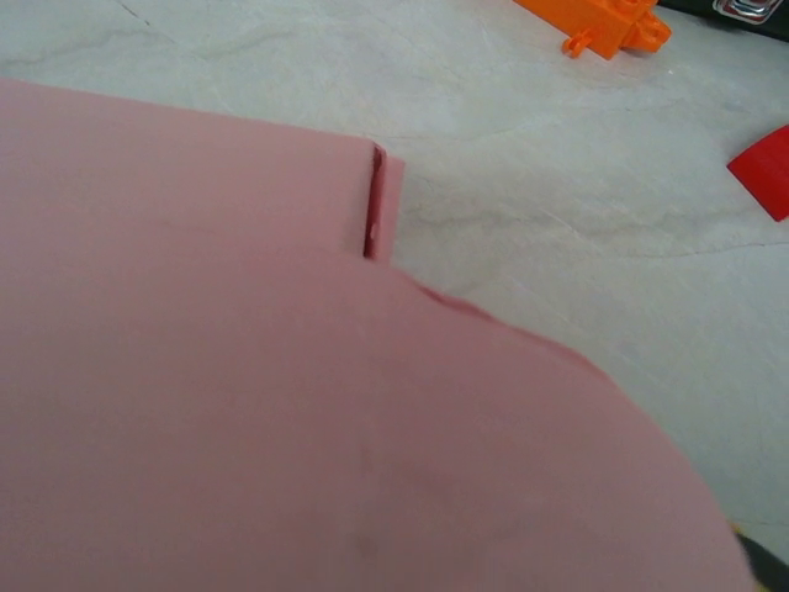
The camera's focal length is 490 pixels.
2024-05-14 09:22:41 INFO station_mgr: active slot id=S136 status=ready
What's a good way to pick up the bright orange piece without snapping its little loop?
Grip its main body gently
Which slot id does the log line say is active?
S136
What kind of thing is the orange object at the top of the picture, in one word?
Toy
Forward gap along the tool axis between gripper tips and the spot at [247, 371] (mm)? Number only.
46
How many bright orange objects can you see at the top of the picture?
Just one
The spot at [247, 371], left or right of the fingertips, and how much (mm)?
left: 42
